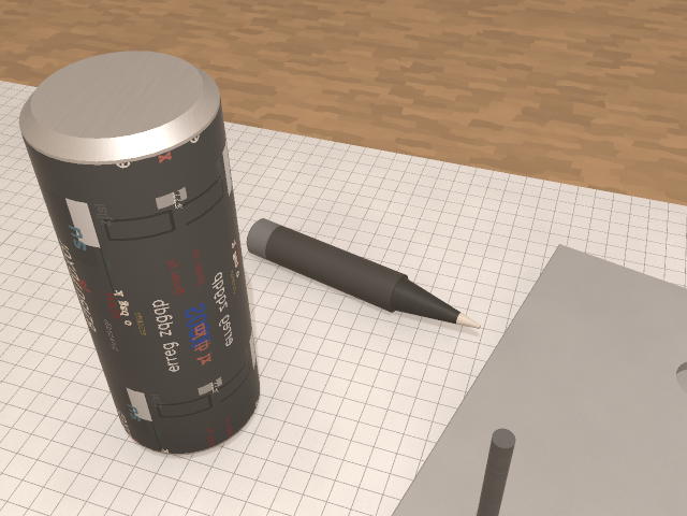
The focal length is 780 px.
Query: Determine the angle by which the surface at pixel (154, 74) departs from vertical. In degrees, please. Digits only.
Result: 90
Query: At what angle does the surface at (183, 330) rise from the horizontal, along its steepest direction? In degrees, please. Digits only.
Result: 90
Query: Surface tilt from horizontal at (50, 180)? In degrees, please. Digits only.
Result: 90
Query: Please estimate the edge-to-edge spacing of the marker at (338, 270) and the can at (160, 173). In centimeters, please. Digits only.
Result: 4.9
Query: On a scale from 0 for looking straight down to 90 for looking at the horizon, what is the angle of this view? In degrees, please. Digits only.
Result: 48
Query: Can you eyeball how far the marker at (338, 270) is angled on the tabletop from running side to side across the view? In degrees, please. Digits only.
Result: 31
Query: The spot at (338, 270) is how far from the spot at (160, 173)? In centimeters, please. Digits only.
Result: 14.2
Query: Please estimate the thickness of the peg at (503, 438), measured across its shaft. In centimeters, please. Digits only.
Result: 0.6
